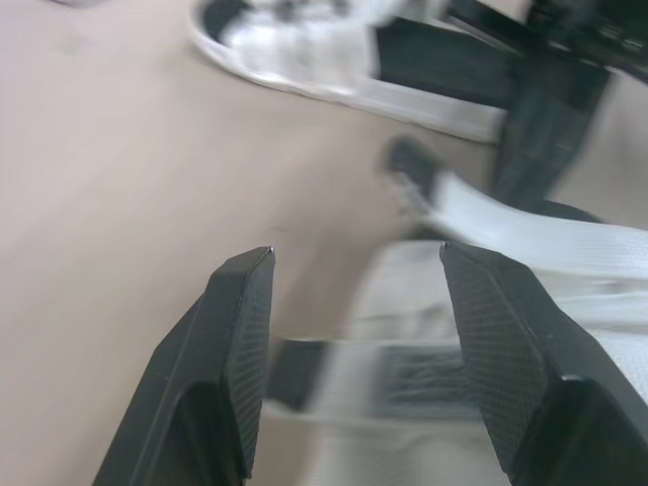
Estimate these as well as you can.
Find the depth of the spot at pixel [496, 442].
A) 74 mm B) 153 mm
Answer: A) 74 mm
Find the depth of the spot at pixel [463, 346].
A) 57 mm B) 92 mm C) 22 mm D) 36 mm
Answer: B) 92 mm
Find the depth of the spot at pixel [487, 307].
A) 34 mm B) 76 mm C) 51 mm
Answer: B) 76 mm
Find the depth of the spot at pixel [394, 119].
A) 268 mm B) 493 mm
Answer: A) 268 mm
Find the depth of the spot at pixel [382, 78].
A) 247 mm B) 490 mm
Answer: A) 247 mm
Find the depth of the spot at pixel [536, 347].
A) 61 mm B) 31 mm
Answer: A) 61 mm
